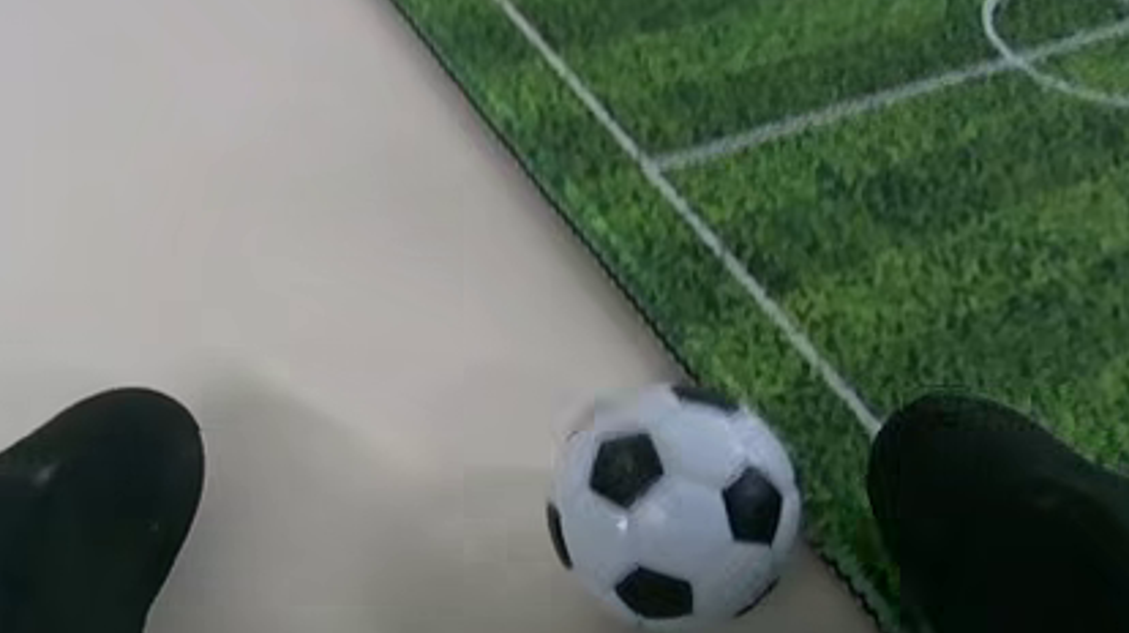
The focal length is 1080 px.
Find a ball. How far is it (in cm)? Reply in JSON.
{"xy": [672, 503], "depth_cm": 9.2}
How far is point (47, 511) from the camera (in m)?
0.073
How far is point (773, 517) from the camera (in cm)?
9.3
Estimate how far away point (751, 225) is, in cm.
14.0
